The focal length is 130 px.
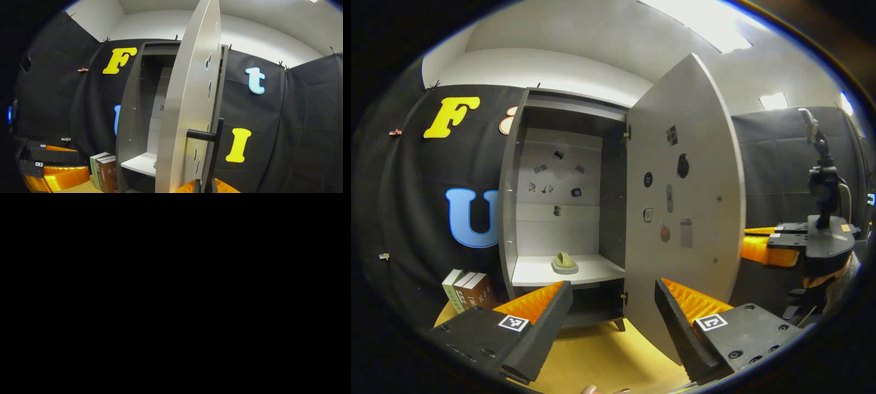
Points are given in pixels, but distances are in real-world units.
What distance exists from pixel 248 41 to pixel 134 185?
1.560 meters

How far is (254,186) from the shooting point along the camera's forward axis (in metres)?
0.678

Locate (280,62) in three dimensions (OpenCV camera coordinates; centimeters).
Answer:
(99.9, -44.1, 91.7)

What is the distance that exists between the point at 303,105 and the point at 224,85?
63.1 cm

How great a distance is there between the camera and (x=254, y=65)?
3.076 feet

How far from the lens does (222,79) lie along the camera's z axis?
0.427 meters

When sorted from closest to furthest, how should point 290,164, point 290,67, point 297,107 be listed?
point 290,164
point 297,107
point 290,67

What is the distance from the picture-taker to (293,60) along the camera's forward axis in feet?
2.978

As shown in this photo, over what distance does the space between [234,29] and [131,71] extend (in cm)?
118.7

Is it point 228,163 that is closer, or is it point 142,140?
point 142,140

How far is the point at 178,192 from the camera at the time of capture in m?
0.084

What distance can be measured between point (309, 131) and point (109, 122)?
1.455 meters

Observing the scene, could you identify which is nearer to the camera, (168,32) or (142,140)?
(142,140)

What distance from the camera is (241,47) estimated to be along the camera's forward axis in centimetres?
103.2

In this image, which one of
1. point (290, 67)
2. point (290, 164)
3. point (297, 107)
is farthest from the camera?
point (290, 67)

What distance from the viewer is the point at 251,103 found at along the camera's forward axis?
0.853 metres

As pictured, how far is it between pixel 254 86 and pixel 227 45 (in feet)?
1.943

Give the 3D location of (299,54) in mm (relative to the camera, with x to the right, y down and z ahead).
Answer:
(1385, -684, 914)

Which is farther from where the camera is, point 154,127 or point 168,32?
point 168,32

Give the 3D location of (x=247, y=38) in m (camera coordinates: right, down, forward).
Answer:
(0.696, -0.702, 1.053)

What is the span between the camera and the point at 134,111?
56.2cm

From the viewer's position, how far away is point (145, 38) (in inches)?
47.24

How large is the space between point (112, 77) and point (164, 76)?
23.40 inches
